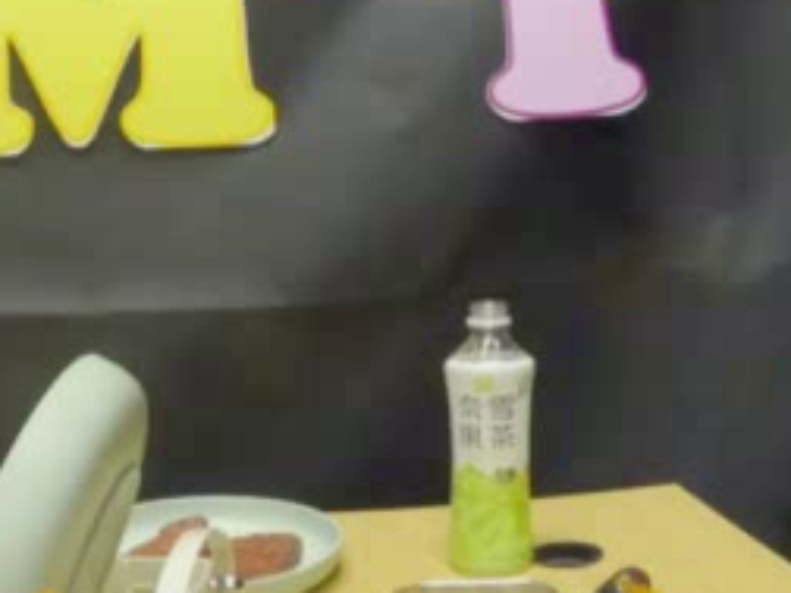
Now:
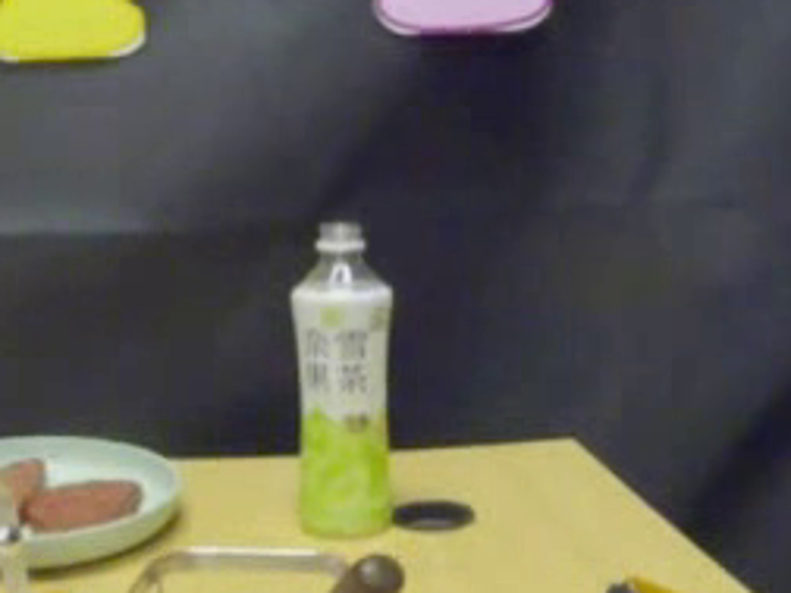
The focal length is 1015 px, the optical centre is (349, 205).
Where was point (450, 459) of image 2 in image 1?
[577, 505]
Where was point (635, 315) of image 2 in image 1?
[727, 370]
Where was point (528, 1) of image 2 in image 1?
[626, 87]
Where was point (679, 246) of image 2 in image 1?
[765, 306]
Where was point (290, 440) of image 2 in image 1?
[441, 493]
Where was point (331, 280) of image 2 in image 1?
[481, 352]
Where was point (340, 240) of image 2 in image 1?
[488, 316]
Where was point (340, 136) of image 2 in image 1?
[458, 215]
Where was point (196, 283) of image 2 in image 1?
[328, 353]
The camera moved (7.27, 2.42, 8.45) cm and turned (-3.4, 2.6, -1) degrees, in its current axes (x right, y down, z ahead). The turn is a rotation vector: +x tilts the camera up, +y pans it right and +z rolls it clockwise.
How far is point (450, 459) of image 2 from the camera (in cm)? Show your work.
Same point in image 1: (577, 505)
Lens distortion: too large to triangulate
Depth by eye: about 77.6 cm
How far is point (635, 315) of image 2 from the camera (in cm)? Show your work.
Same point in image 1: (727, 370)
Lens distortion: too large to triangulate
Depth by eye: about 94.0 cm
